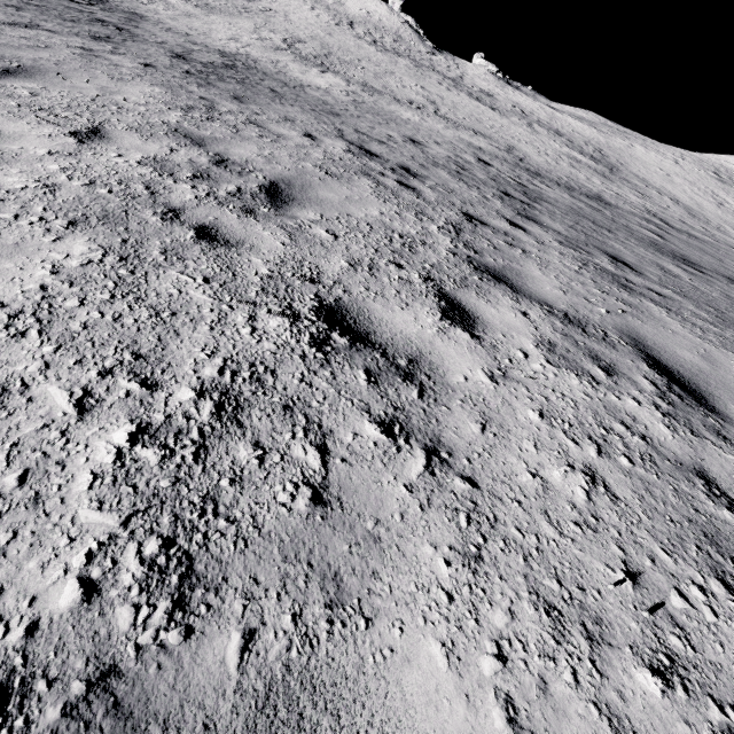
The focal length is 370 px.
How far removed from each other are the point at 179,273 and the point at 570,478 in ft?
8.42

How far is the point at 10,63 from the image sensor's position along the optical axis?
4.96 m

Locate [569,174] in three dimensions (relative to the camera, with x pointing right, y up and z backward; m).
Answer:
(10.29, 9.77, -18.66)

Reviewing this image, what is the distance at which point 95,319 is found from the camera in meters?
1.85

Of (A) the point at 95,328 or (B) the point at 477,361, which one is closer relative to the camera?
(A) the point at 95,328

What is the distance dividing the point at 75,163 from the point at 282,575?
12.6 ft

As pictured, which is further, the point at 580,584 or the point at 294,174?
the point at 294,174

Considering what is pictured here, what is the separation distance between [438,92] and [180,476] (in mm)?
33253

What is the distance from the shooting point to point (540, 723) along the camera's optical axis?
1093mm

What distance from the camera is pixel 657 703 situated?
47.7 inches

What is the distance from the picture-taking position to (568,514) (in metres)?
1.71

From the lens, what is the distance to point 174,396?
1.63 meters

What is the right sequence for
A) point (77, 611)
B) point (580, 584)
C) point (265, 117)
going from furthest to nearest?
point (265, 117)
point (580, 584)
point (77, 611)

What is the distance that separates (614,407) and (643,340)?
155cm

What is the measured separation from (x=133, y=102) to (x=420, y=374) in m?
5.91

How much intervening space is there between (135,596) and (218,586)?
0.22 meters

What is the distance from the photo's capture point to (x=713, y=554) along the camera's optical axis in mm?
1749

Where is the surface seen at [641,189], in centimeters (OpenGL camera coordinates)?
(1738, 1121, -2322)

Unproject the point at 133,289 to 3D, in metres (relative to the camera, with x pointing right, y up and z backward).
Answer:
(-1.34, 0.44, -2.10)

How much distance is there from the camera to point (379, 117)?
1418 centimetres

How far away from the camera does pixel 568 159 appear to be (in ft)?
75.6

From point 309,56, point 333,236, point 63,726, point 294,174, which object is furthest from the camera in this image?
point 309,56

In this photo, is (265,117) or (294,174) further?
(265,117)
